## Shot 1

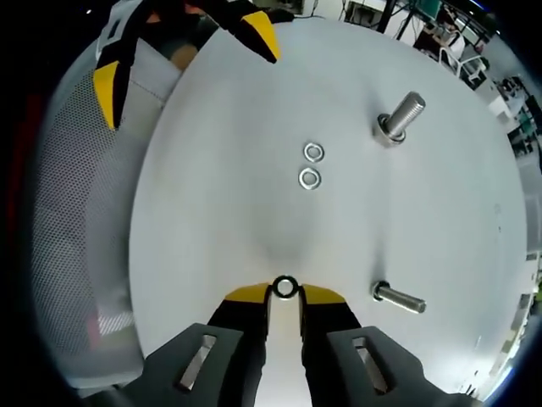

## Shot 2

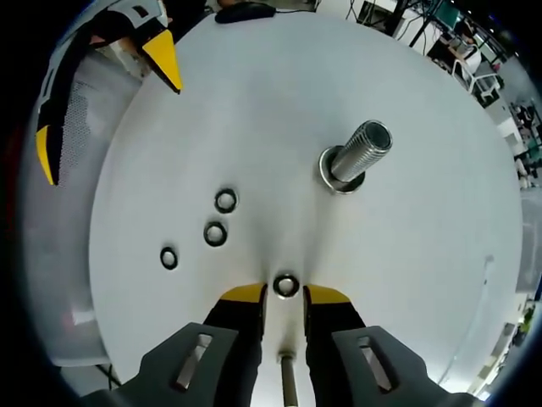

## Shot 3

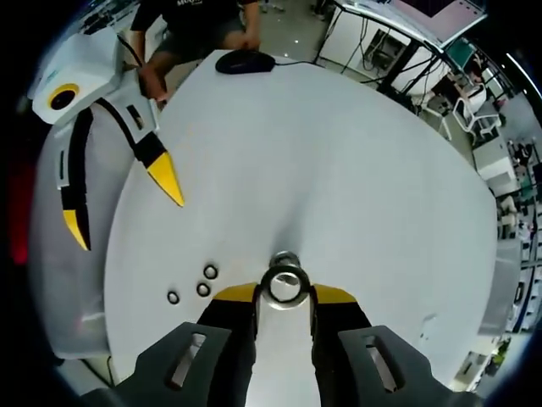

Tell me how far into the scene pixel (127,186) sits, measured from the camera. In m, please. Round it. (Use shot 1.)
0.15m
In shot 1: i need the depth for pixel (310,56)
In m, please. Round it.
0.18m
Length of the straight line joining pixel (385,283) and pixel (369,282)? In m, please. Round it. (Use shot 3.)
0.03m
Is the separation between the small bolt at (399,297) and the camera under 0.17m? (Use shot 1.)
yes
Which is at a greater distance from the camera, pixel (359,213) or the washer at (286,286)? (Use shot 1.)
pixel (359,213)
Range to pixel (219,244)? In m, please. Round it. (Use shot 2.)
0.13m
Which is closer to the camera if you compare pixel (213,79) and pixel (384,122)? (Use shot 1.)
pixel (384,122)
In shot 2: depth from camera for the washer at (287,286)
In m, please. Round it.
0.12m
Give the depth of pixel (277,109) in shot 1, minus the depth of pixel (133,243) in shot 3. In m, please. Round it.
-0.03m
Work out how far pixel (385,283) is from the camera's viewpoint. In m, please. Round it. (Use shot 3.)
0.21m
